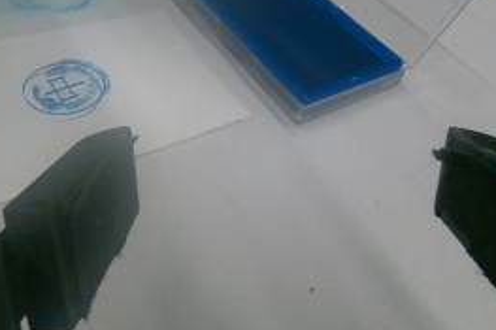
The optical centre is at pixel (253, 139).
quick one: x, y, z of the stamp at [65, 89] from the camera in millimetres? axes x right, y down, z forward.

(-96, -25, 207)

